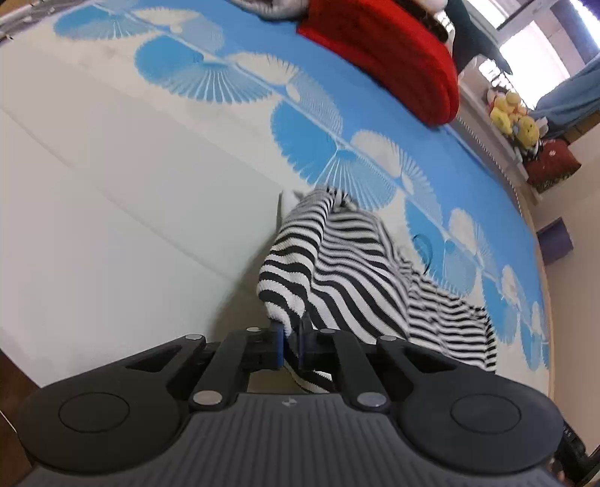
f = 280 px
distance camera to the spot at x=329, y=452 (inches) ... 1.7
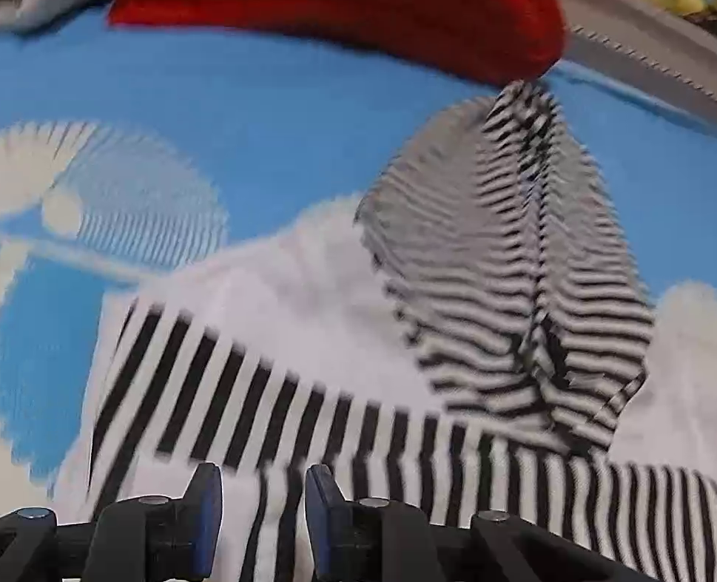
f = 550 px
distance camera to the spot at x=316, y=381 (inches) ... 11.4
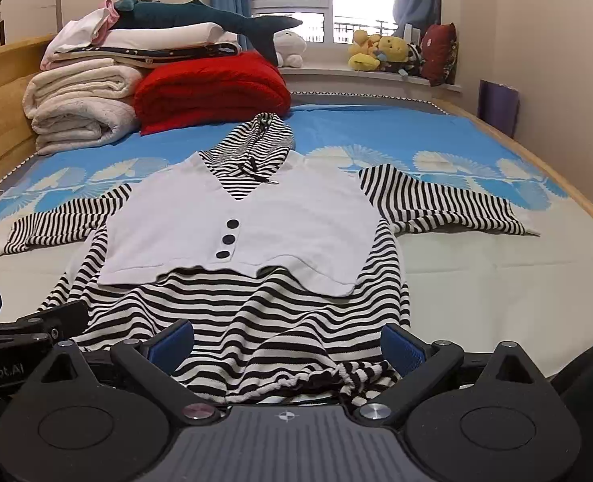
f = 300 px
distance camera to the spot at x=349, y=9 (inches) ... 70.2
